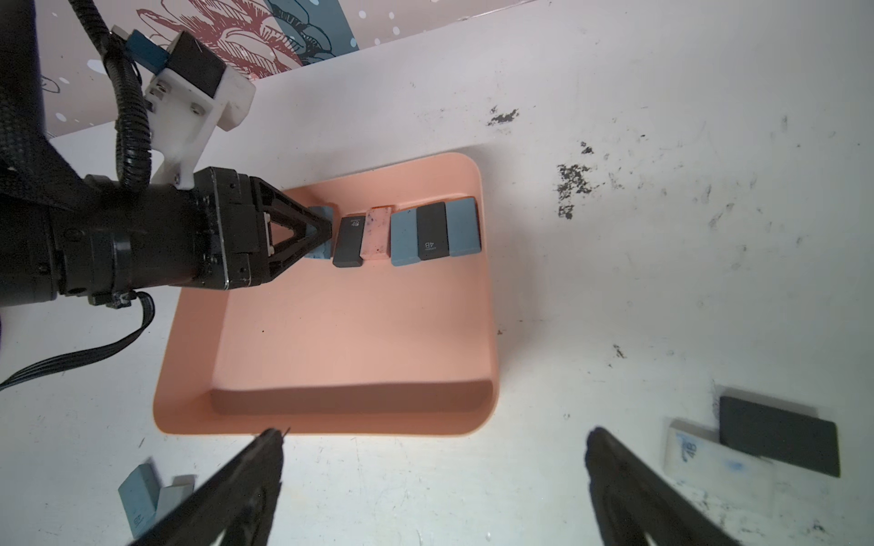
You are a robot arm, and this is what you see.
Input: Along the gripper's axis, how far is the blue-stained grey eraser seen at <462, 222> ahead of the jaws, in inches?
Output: 7in
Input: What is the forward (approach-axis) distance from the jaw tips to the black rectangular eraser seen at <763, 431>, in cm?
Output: 5cm
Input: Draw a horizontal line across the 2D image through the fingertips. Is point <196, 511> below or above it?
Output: below
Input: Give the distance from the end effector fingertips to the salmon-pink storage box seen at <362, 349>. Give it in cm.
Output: 17cm
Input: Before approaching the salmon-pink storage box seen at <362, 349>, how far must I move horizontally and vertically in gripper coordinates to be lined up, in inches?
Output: left by 2in; down by 3in
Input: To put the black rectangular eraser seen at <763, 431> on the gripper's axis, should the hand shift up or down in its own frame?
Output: down
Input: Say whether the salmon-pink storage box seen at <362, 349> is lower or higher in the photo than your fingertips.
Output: higher
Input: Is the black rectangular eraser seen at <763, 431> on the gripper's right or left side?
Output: right
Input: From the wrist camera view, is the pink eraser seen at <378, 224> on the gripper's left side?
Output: yes
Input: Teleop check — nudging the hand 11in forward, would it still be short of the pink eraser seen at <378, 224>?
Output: no
